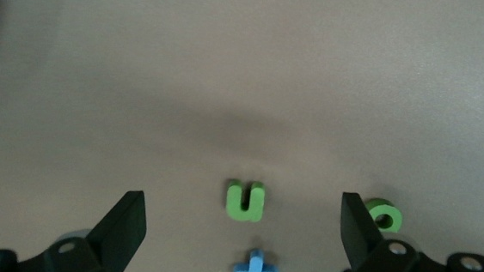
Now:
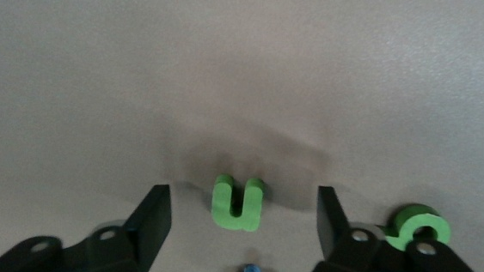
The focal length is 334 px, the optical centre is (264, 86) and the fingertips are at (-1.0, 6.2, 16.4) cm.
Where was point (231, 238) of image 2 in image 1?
[241, 227]
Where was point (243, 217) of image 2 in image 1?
[250, 211]
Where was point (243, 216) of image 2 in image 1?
[249, 210]
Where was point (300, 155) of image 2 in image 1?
[291, 164]
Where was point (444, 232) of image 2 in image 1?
[397, 218]
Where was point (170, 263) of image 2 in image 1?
[193, 250]
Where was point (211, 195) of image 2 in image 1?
[226, 194]
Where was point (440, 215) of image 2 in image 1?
[395, 206]
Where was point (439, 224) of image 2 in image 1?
[394, 212]
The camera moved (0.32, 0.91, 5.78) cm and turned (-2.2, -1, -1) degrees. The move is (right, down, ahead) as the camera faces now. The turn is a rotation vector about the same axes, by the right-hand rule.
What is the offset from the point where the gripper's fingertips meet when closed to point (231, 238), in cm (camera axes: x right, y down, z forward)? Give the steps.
In image 1: (241, 227)
Lens distortion: small
With the camera's turn undone = (241, 227) rotated by (2.2, 1, 1) degrees = (245, 212)
Shift in y = 212 - 238 = -26 px
Pixels from centre = 212 - 86 = 126 px
Depth = (focal length * move down - pixels from centre * move ahead) / shift = (334 * 0.91 - 126 * 5.78) / (-26) = (303.94 - 728.28) / (-26) = -424.34 / (-26) = 16.3 cm
Right of the camera = (x - centre x) * depth / focal length = (231 - 264) * 16.3 / 334 = -1.6 cm
Down from the camera = (y - centre y) * depth / focal length = (238 - 86) * 16.3 / 334 = 7.4 cm
From the fingertips = (right, down, depth) - fingertips = (-1.6, 7.4, 16.3) - (-1.0, 6.2, 16.4) = (-0.6, 1.2, -0.1) cm
If I closed now, would that point be between the fingertips? maybe
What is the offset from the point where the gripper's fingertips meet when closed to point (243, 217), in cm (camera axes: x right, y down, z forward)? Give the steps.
In image 1: (250, 211)
Lens distortion: small
With the camera's turn undone = (250, 211) rotated by (2.2, 1, 1) degrees = (254, 196)
Shift in y = 196 - 217 = -21 px
Pixels from centre = 196 - 86 = 110 px
Depth = (focal length * move down - pixels from centre * move ahead) / shift = (334 * 0.91 - 110 * 5.78) / (-21) = (303.94 - 635.8) / (-21) = -331.86 / (-21) = 15.8 cm
Right of the camera = (x - centre x) * depth / focal length = (243 - 264) * 15.8 / 334 = -1.0 cm
Down from the camera = (y - centre y) * depth / focal length = (217 - 86) * 15.8 / 334 = 6.2 cm
From the fingertips = (right, down, depth) - fingertips = (-1.0, 6.2, 15.8) - (-1.0, 6.2, 16.4) = (0.0, 0.0, -0.6) cm
If I closed now, would that point be between the fingertips? yes
